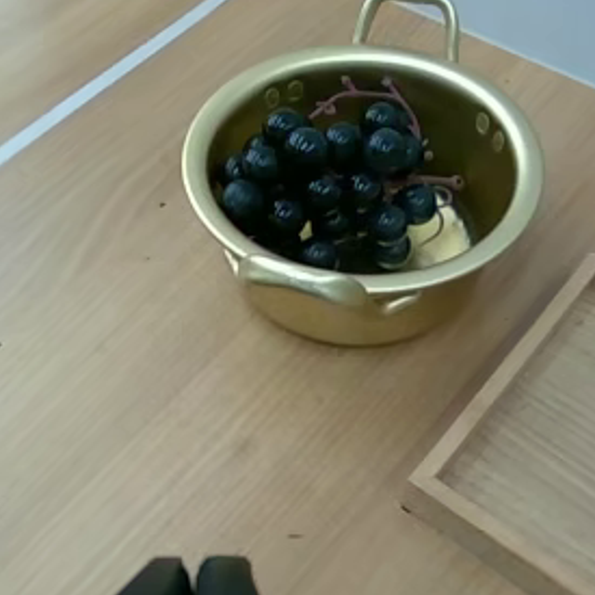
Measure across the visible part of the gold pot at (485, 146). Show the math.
Real span ~ 15.8 cm
Opposite edges: (292, 54), (451, 312)
Span in the image = sqrt((451 - 292)**2 + (312 - 54)**2) = 303 px
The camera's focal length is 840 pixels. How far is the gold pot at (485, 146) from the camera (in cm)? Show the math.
Distance = focal length * real span / span in the image = 840 * 15.8 / 303 = 43.8 cm
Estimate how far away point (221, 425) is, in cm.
39.1
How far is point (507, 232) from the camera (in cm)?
35.8
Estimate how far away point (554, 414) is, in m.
0.381
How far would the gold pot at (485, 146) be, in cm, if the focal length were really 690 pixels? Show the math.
Distance = focal length * real span / span in the image = 690 * 15.8 / 303 = 36.0 cm
